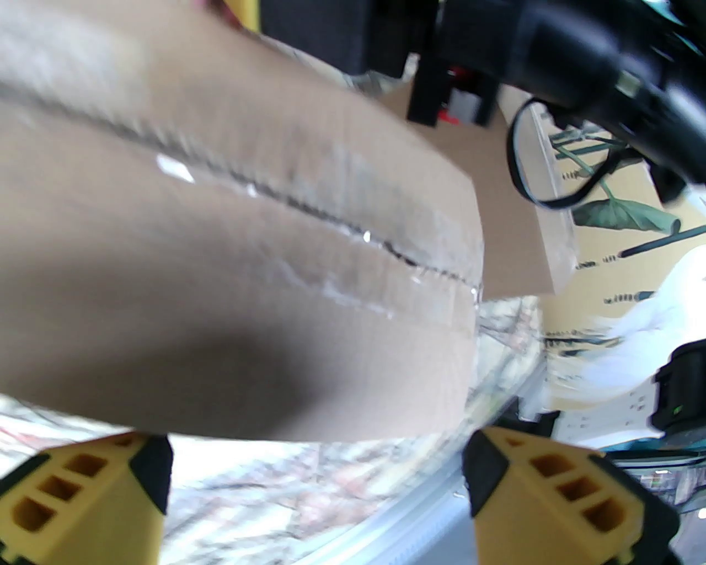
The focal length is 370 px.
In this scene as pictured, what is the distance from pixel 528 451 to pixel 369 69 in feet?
0.368

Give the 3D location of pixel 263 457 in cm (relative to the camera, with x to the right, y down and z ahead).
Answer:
(-4.6, 14.9, 26.6)

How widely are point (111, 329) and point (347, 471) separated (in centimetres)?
31.4

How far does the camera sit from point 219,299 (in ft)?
0.282

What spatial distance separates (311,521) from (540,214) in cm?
34.4

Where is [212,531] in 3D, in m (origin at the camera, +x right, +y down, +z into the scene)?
(-0.086, 0.207, 0.226)

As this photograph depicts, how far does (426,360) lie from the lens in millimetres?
135

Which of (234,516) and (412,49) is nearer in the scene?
(412,49)

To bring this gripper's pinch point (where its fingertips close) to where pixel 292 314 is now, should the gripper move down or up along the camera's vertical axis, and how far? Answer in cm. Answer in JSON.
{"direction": "up", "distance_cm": 3.4}

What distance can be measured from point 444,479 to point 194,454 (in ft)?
1.140

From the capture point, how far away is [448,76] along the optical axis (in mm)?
75

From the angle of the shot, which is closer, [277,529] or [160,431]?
[160,431]

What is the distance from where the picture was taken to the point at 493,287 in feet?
1.073

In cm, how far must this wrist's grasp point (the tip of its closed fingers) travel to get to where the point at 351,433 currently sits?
2.4

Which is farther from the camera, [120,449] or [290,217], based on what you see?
[290,217]

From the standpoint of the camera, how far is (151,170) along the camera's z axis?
0.077 meters

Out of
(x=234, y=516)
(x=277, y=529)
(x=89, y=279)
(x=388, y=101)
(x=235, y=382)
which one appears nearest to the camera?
(x=89, y=279)

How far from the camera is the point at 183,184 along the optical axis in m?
0.082

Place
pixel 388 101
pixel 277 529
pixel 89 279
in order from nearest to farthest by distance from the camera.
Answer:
pixel 89 279 < pixel 277 529 < pixel 388 101

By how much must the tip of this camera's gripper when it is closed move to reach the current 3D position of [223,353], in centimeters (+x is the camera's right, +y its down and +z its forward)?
(-1.8, -2.6, -0.6)

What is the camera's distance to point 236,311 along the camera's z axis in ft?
0.290

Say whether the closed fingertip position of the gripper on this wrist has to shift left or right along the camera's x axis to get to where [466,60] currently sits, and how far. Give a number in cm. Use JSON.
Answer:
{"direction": "right", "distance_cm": 3.7}

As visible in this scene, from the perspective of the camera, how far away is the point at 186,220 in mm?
82

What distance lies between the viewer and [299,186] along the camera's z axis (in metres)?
0.105

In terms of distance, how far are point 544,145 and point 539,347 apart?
0.532m

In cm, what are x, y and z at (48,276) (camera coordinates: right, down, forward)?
(-5.8, 0.1, 6.2)

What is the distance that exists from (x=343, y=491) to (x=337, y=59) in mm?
352
